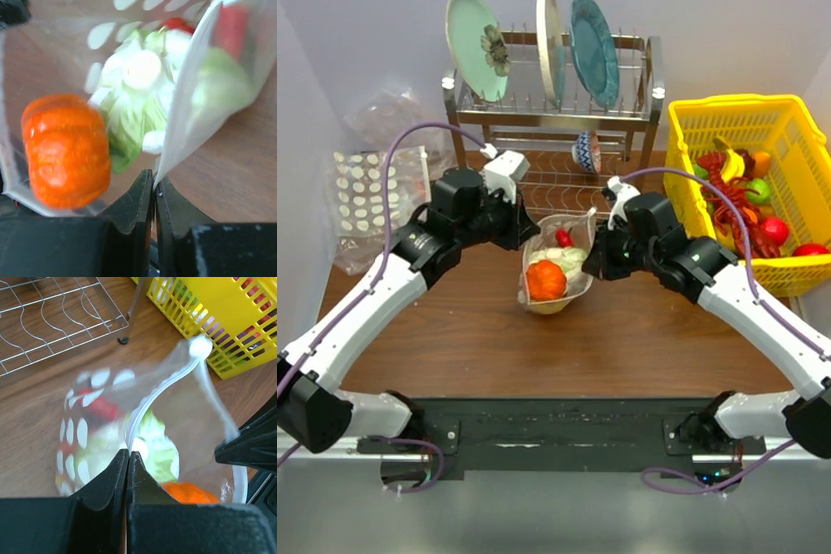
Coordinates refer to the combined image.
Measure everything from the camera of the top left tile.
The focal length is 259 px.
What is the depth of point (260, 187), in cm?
33.3
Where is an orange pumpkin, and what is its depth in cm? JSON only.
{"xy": [65, 149], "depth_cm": 14.9}
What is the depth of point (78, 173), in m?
0.153
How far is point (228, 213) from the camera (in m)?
0.351
